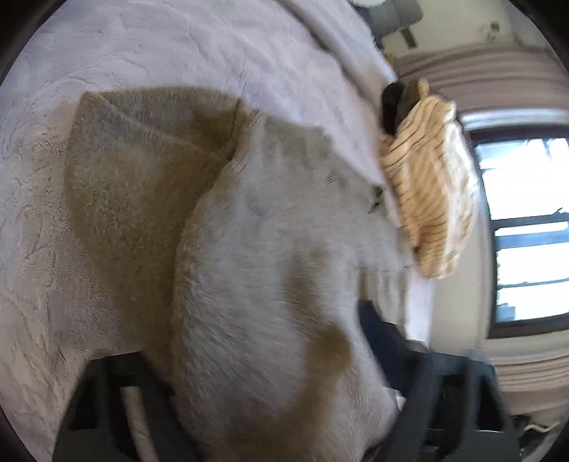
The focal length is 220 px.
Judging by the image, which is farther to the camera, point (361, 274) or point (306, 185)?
point (361, 274)

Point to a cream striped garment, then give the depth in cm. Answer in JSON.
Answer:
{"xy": [427, 199], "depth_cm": 35.4}

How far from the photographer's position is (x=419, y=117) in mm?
339

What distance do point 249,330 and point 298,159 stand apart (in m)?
0.133

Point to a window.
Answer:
(526, 231)

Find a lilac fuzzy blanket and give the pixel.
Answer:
[160, 46]

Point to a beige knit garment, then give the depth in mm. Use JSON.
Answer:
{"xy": [249, 231], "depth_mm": 127}

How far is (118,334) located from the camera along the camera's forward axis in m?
0.070

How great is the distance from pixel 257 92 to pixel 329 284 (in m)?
0.170

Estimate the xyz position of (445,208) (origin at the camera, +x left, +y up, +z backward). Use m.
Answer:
(-0.319, 0.065, -0.348)

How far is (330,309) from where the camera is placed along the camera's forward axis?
175 mm

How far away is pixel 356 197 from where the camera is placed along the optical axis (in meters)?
0.238

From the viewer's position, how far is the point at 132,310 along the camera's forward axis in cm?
7.8

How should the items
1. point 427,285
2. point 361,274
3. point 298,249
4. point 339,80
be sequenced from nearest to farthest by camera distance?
point 298,249, point 361,274, point 339,80, point 427,285

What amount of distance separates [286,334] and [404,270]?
320 mm

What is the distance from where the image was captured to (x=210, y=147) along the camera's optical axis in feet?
0.373

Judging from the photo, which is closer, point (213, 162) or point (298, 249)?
point (213, 162)

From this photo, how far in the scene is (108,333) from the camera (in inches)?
2.61

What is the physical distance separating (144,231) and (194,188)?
1.42 inches

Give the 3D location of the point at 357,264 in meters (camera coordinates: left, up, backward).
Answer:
(-0.077, -0.025, -0.224)

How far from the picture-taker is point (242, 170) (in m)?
0.124
